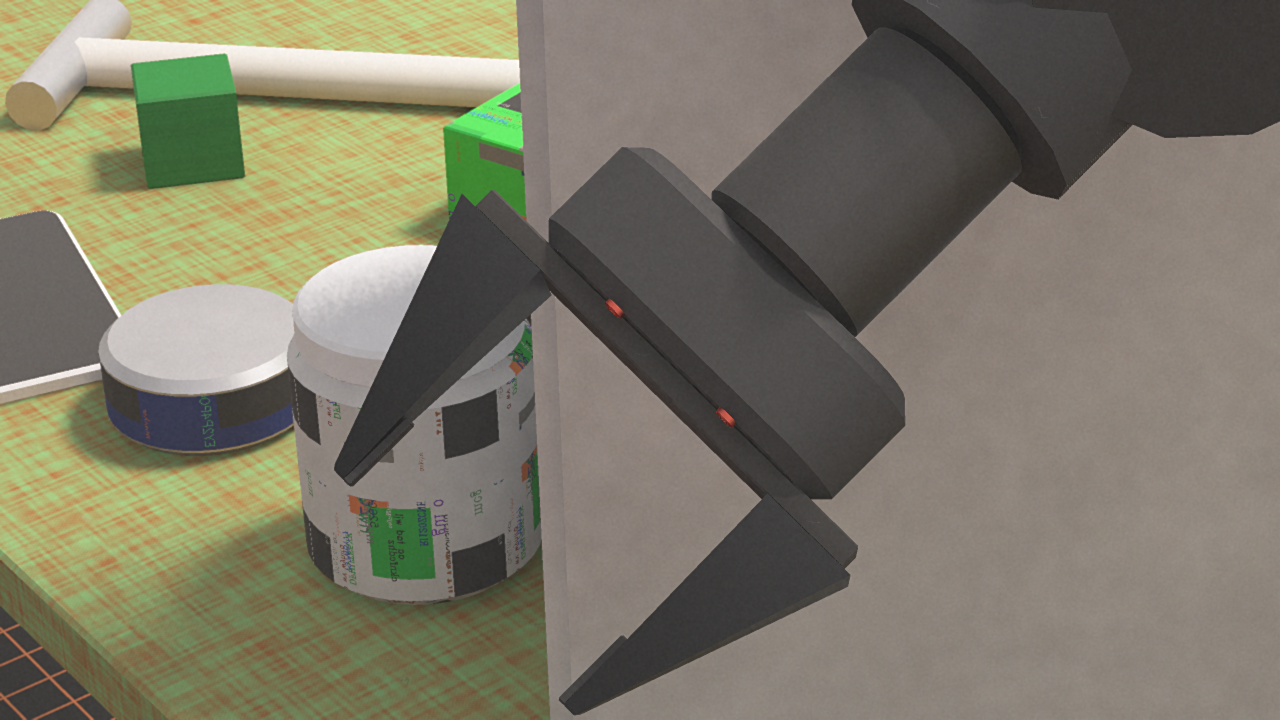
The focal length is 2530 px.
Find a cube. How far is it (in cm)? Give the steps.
Position in the image: (188, 120)
Edge pixels: (181, 58), (195, 183)
Size in pixels = sqrt((195 - 181)^2 + (183 - 58)^2) = 126 px
Actual size ≈ 6.2 cm
Distance = focal length * actual size / size in pixels = 2530 * 6.2 / 126 = 124.5 cm
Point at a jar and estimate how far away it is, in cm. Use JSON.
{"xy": [439, 475], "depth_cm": 87.6}
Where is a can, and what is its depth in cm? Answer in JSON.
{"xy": [200, 370], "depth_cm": 98.7}
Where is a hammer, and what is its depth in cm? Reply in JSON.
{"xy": [253, 70], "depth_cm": 127.3}
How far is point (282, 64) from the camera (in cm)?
127.1
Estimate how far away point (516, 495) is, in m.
0.901
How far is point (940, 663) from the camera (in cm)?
77.7
